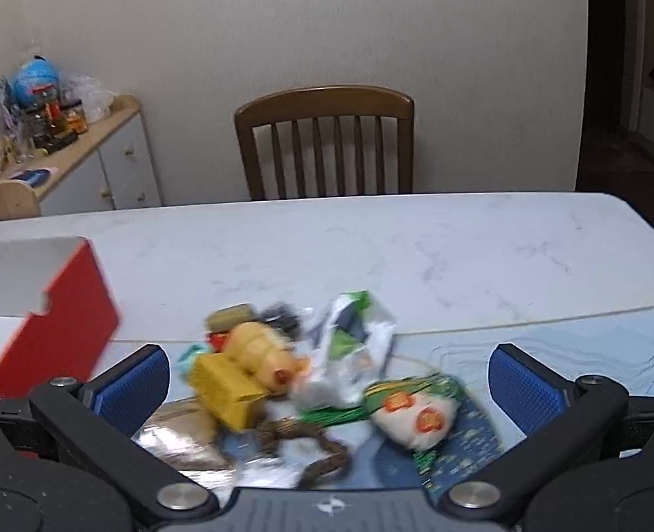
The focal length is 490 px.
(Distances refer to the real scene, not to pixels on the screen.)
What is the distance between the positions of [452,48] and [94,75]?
1001 millimetres

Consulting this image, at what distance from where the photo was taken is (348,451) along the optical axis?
1.154 feet

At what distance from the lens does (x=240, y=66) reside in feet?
4.02

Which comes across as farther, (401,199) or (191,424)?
(401,199)

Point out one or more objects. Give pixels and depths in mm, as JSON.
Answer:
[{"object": "red box", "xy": [62, 311], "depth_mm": 407}]

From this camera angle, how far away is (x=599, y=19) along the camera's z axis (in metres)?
2.15

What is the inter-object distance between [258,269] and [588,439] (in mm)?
537

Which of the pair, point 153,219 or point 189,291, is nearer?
point 189,291

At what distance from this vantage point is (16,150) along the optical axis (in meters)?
1.01

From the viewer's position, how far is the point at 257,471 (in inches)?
13.65

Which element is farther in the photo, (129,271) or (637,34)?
(637,34)

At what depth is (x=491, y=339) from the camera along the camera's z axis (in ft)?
1.49

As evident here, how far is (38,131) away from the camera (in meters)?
1.04

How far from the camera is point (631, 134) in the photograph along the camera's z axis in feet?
7.63

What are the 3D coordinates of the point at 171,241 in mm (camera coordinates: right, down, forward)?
(-215, -32, 660)

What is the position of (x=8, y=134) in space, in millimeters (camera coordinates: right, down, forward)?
(-792, -311, 1002)

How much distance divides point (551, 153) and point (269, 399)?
1.27m

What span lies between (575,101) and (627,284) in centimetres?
98.2
